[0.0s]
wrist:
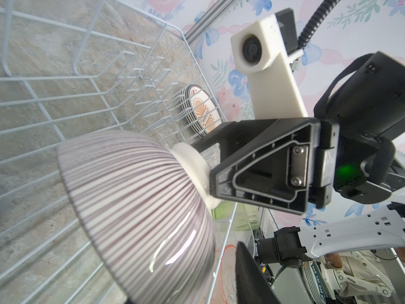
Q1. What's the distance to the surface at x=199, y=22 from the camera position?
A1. Estimated at 71.5cm.

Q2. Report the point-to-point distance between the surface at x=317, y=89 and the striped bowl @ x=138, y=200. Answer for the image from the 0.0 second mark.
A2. approx 74.6cm

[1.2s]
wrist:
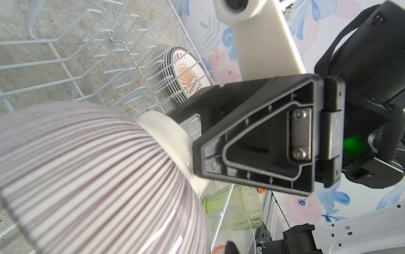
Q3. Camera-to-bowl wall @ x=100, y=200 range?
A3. Around 5.4cm.

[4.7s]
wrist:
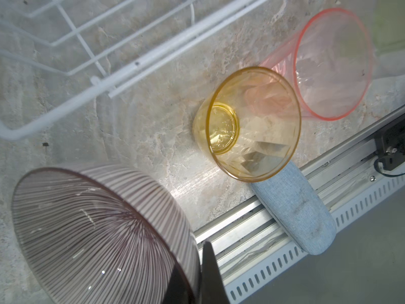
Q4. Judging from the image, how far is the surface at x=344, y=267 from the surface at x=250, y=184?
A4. It comes to 25.1cm.

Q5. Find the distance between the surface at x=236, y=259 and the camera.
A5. 25.4cm, roughly.

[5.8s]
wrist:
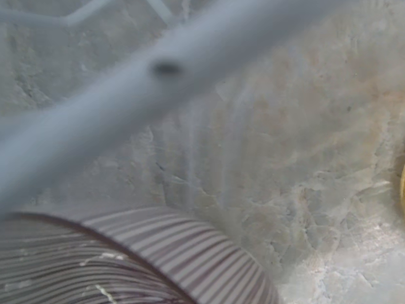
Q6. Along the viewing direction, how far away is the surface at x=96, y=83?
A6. I'd estimate 15.7cm.

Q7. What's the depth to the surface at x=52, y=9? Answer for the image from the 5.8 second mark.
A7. I'd estimate 15.8cm.

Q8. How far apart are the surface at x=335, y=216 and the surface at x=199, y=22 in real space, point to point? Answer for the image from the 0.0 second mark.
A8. I'd say 92.3cm.

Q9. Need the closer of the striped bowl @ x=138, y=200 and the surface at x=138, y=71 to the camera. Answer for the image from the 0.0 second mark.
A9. That's the striped bowl @ x=138, y=200.

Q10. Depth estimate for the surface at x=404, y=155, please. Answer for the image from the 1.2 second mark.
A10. Around 22.6cm.

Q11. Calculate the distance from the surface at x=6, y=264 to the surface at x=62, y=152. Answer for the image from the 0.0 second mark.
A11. ~16.9cm

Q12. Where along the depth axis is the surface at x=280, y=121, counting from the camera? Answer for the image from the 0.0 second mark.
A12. Depth: 13.2cm.

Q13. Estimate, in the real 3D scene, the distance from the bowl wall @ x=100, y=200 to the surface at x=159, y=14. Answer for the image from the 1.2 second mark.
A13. Straight line: 65.6cm.

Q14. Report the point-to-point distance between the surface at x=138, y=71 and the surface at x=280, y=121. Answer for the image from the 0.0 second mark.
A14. Somewhere around 36.5cm.

